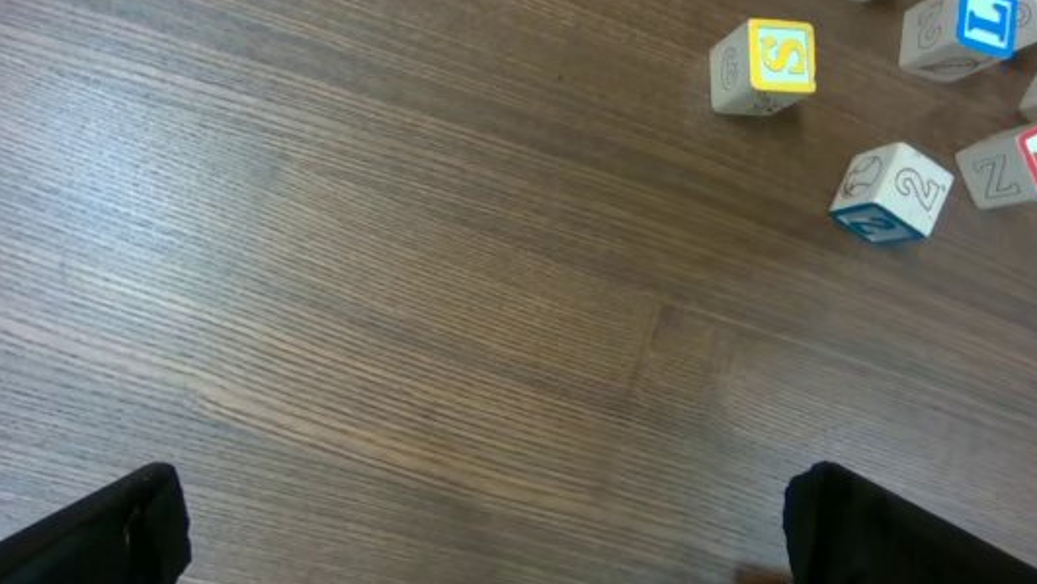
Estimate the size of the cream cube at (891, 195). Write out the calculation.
Real size: about 4.2 cm
Opposite edges: (871, 240), (912, 149)
Size in pixels = sqrt((912 - 871)^2 + (240 - 149)^2) = 100 px
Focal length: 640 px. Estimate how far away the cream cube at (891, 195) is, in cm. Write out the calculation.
Depth = focal length * real size / size in pixels = 640 * 4.2 / 100 = 26.9 cm
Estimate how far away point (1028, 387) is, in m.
0.300
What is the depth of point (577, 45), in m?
0.271
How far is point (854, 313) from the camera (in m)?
0.285
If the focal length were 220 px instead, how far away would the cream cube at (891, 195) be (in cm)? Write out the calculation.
Depth = focal length * real size / size in pixels = 220 * 4.2 / 100 = 9.2 cm
